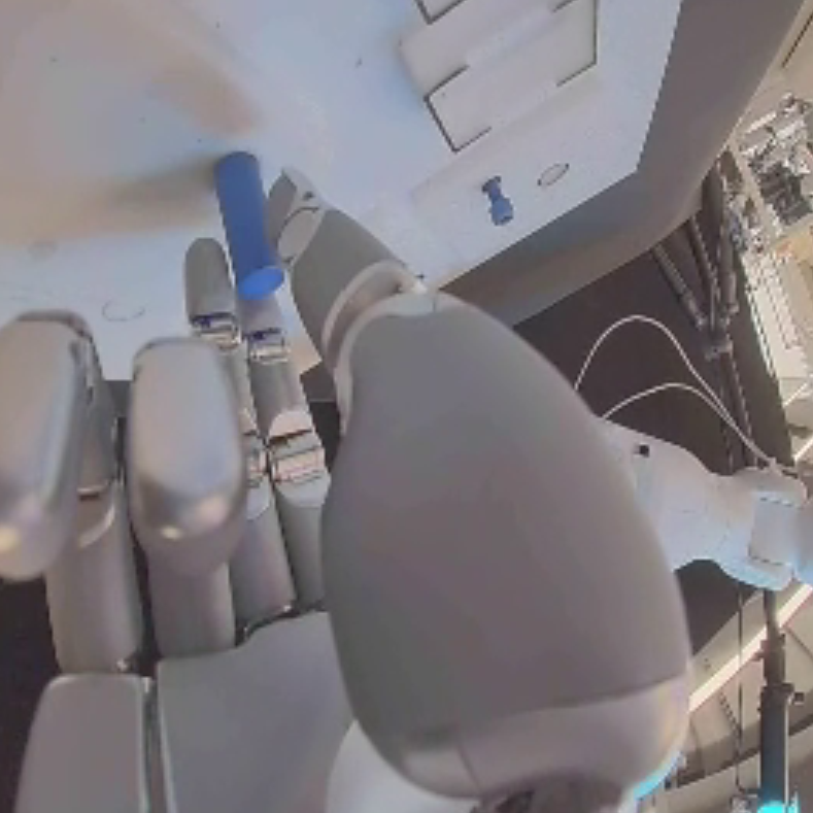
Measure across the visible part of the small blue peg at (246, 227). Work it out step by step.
Real span: about 4.6 cm
Opposite edges: (231, 153), (262, 301)
Span in pixels = sqrt((262 - 231)^2 + (301 - 153)^2) = 151 px
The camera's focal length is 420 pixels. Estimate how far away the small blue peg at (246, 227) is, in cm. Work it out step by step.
Depth = focal length * real span / span in pixels = 420 * 4.6 / 151 = 12.8 cm
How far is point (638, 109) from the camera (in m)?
0.216
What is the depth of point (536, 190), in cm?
25.9
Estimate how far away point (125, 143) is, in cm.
11.7
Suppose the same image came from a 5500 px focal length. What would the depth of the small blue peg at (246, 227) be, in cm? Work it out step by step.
Depth = focal length * real span / span in pixels = 5500 * 4.6 / 151 = 167.5 cm
